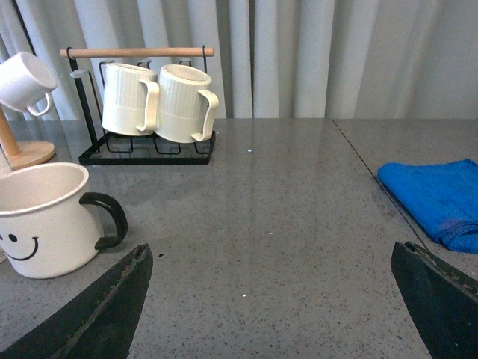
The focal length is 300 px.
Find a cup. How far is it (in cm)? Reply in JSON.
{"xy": [45, 217], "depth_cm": 25.6}
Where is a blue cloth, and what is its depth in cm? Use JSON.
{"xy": [437, 197], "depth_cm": 37.3}
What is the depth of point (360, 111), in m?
0.735
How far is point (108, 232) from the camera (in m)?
0.352
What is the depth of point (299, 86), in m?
0.706
